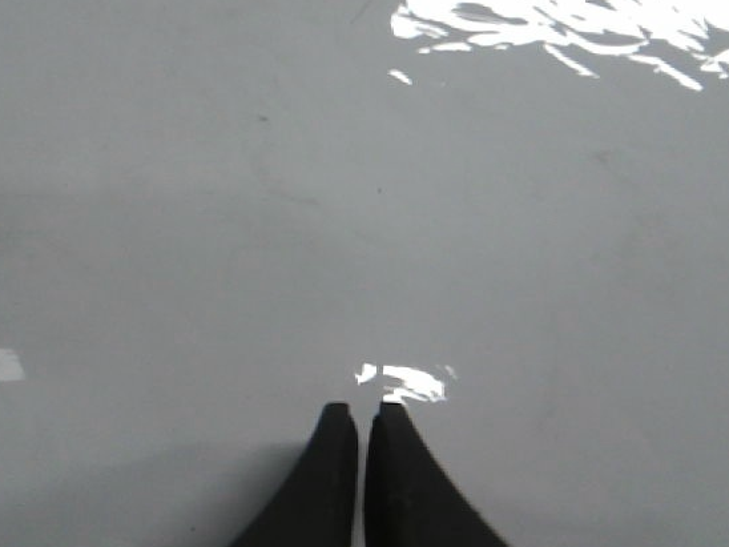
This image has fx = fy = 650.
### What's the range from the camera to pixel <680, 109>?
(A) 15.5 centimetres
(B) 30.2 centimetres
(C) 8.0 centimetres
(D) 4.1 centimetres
A

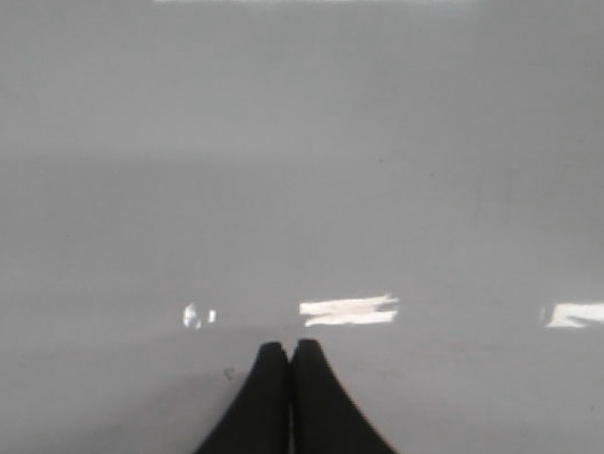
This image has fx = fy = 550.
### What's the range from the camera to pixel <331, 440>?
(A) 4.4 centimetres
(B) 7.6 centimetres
B

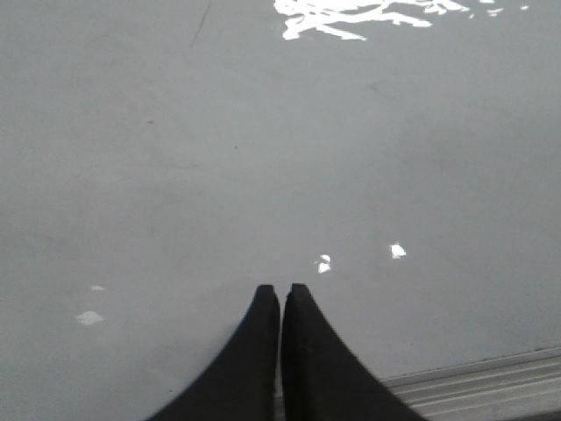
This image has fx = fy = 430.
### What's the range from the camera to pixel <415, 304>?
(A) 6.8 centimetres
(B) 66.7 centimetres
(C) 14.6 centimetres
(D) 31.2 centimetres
C

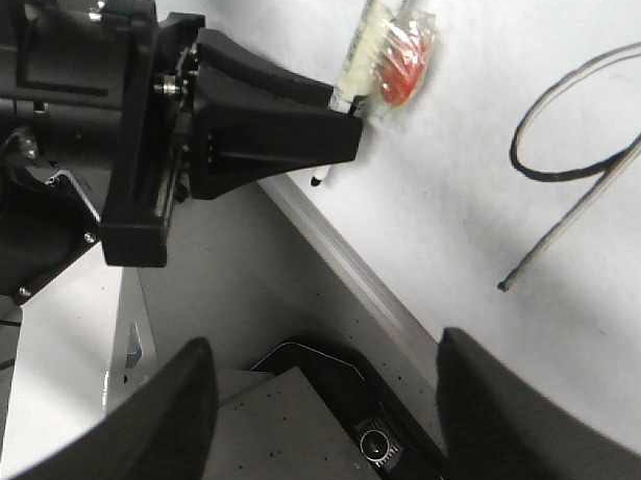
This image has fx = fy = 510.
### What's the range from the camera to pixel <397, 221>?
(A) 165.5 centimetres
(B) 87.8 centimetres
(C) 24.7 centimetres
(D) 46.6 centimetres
C

